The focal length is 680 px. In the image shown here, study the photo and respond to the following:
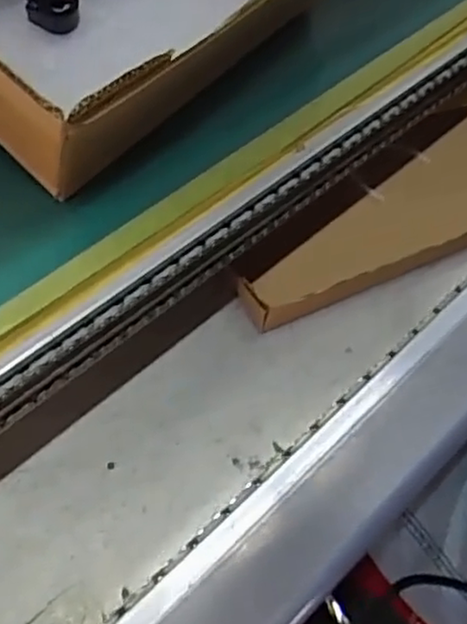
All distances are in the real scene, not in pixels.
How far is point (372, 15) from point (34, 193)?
0.852 ft

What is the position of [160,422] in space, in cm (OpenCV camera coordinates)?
(-4.5, 6.7, 42.1)

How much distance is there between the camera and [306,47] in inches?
16.85

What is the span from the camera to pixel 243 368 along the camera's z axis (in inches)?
17.60

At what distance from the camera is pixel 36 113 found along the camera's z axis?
30.1 centimetres

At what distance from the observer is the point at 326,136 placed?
403 millimetres

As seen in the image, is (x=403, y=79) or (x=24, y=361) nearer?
(x=24, y=361)

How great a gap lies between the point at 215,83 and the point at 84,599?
301 mm

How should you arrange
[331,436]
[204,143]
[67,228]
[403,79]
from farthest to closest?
[403,79], [204,143], [67,228], [331,436]

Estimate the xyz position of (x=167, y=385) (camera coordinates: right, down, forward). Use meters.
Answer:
(-0.041, 0.046, 0.432)

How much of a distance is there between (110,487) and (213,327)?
0.122m

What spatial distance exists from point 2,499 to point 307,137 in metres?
0.269

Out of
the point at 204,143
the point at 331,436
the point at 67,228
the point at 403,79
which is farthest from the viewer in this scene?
the point at 403,79

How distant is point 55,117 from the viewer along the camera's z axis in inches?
11.67

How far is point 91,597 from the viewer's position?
368mm

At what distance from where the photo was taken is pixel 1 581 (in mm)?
367

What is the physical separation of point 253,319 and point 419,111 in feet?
0.599

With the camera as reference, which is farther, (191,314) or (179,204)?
(191,314)

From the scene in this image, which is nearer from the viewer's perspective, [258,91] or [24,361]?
[24,361]

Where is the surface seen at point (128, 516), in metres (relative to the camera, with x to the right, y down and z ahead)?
(-0.060, 0.115, 0.390)

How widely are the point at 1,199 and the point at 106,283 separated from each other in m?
0.085

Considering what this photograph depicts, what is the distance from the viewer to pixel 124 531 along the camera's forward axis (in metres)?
0.386

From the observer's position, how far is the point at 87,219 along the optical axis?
352 mm
